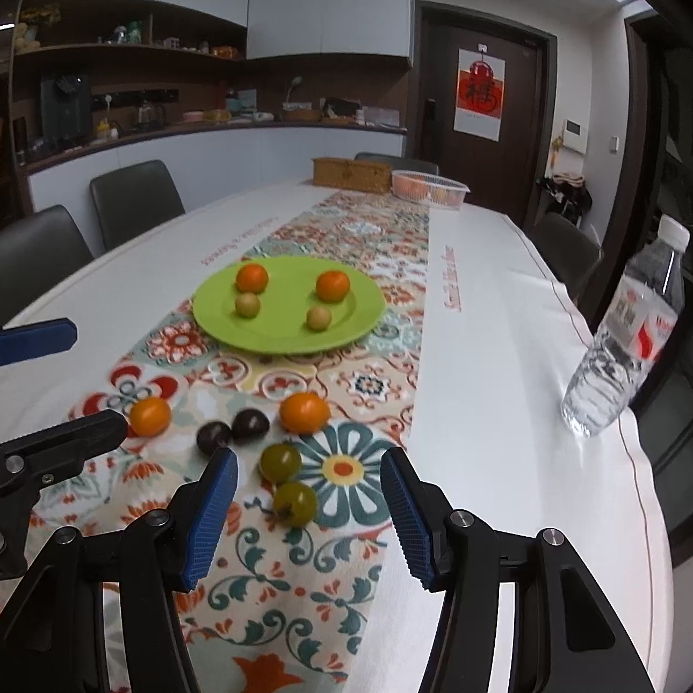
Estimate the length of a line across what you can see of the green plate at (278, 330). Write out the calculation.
Real size ≈ 21.4 cm
Opposite edges: (193, 304), (384, 304)
Size in pixels = 384 − 193 = 191 px
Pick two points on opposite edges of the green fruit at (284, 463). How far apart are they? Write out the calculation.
Real size ≈ 2.7 cm
Opposite edges: (259, 463), (301, 463)
Size in pixels = 301 − 259 = 42 px
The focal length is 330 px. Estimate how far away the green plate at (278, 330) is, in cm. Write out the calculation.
Depth = focal length × real size ÷ size in pixels = 330 × 21.4 ÷ 191 = 37.0 cm
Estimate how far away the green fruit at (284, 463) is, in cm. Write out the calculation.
Depth = focal length × real size ÷ size in pixels = 330 × 2.7 ÷ 42 = 21.2 cm
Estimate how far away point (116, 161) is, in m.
0.891
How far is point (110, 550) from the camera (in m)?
0.065
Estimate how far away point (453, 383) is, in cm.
29.5
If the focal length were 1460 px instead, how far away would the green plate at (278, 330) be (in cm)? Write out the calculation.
Depth = focal length × real size ÷ size in pixels = 1460 × 21.4 ÷ 191 = 163.6 cm
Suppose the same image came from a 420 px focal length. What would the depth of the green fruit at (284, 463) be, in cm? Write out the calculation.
Depth = focal length × real size ÷ size in pixels = 420 × 2.7 ÷ 42 = 27.0 cm
